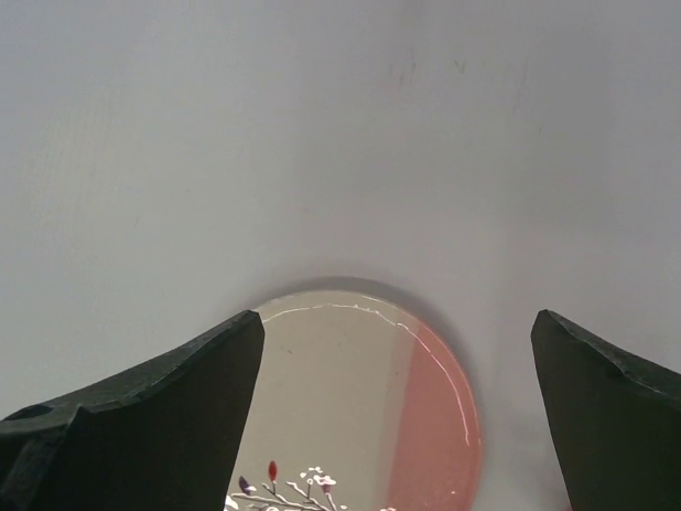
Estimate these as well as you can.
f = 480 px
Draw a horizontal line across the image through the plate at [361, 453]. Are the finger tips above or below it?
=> above
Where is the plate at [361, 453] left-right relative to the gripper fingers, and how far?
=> left by 2.6cm
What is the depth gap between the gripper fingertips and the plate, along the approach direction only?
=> 2.2cm
